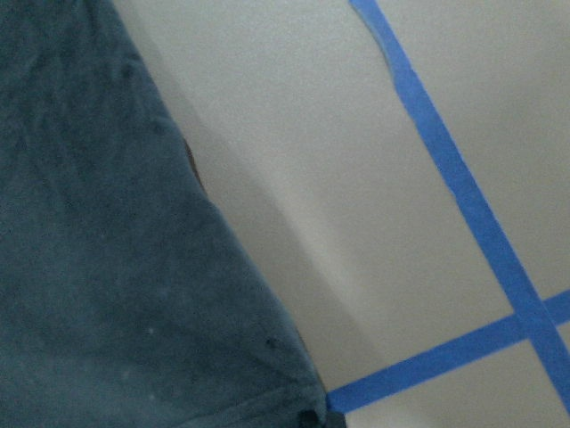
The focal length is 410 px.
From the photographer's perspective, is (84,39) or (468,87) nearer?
(468,87)

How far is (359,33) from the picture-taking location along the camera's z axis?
17.0 centimetres

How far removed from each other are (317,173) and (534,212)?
0.270 ft

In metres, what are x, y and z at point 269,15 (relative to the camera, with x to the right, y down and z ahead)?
(-0.007, -0.085, 0.178)

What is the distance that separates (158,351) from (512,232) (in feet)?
0.483

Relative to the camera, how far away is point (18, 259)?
191 mm

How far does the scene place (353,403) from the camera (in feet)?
0.522

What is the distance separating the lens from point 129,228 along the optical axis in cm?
17.9

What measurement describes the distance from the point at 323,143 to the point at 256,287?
6.5cm

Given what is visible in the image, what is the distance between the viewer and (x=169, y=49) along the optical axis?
0.185 meters

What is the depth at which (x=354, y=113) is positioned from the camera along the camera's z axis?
0.167 meters

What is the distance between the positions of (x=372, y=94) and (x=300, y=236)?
0.064m

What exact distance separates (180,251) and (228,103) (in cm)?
6.7

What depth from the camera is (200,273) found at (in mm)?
169

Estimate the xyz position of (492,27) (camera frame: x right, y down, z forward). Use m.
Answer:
(0.080, -0.072, 0.160)

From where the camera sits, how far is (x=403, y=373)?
156mm

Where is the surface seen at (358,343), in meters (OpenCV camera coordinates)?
(0.028, 0.051, 0.160)

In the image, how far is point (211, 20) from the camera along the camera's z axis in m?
0.183

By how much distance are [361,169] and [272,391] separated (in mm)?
94

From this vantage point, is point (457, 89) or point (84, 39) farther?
point (84, 39)

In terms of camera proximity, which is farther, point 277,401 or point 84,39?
point 84,39
